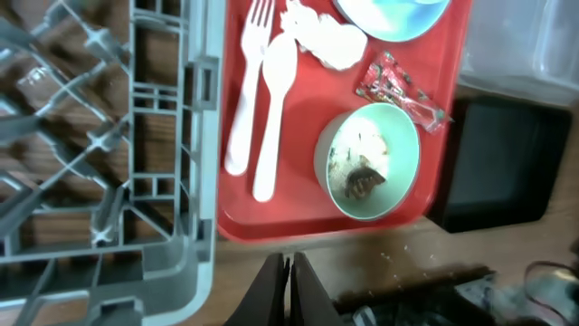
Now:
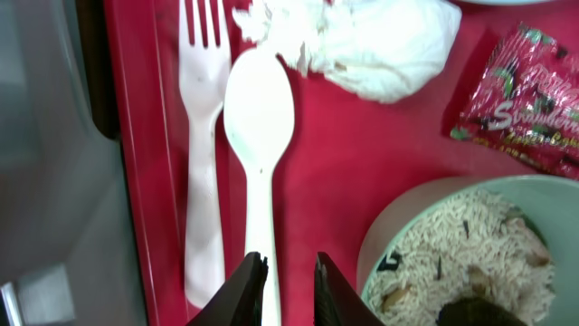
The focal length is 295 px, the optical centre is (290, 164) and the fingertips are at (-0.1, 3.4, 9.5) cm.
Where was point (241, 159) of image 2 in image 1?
[270, 88]
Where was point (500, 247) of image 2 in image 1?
[372, 146]
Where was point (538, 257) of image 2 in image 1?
[384, 151]
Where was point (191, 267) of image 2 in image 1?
[233, 146]
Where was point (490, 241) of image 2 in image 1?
[368, 143]
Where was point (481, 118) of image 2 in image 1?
[368, 85]
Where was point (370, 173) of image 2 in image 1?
[323, 105]
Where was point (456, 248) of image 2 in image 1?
[355, 146]
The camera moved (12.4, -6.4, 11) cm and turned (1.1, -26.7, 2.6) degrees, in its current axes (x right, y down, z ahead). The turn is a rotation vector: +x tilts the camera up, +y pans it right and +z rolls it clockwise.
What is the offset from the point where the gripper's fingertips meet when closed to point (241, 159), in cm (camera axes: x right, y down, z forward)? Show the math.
Match in image 1: (270, 88)
Lens distortion: small
Without the rotation = (270, 88) rotated by (-1.1, 26.7, -2.6) degrees = (410, 86)
Parallax in x = 410 - 241 = 169 px
Pixels from centre = 410 - 290 = 120 px
Depth = (focal length * move right - pixels from centre * move ahead) / parallax = (295 * 12.4 - 120 * 11) / 169 = (3658 - 1320) / 169 = 2338 / 169 = 13.8 cm
Right of the camera = (x - centre x) * depth / focal length = (241 - 290) * 13.8 / 295 = -2.3 cm
Down from the camera = (y - centre y) * depth / focal length = (159 - 164) * 13.8 / 295 = -0.2 cm
Offset = (right, down, depth) - fingertips = (-2.3, -0.2, 13.8) - (-0.1, 3.4, 9.5) = (-2.2, -3.6, 4.3) cm
Would closing now pinch that exact spot? no
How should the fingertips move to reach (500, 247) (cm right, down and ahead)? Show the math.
Match in image 1: (372, 146)
Lens distortion: small
Without the rotation = (372, 146) rotated by (-1.1, 26.7, -2.6) degrees = (556, 139)
Parallax in y = 139 - 247 = -108 px
Pixels from centre = 139 - 164 = -25 px
Depth = (focal length * move down - pixels from centre * move ahead) / parallax = (295 * (-6.4) - (-25) * 11) / (-108) = (-1888 - (-275)) / (-108) = -1613 / (-108) = 14.9 cm
Right of the camera: about 10.8 cm
Down from the camera: about 4.3 cm
Offset = (right, down, depth) - fingertips = (10.8, 4.3, 14.9) - (-0.1, 3.4, 9.5) = (10.9, 0.9, 5.4) cm
Would closing now pinch that exact spot? no
